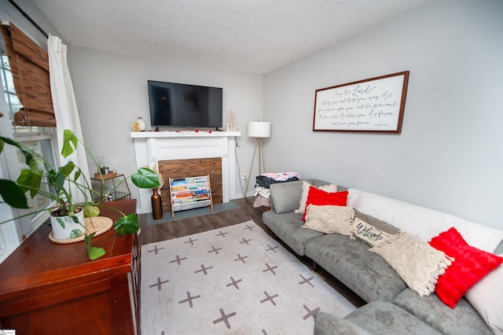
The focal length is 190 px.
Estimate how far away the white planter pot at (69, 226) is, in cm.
106.6
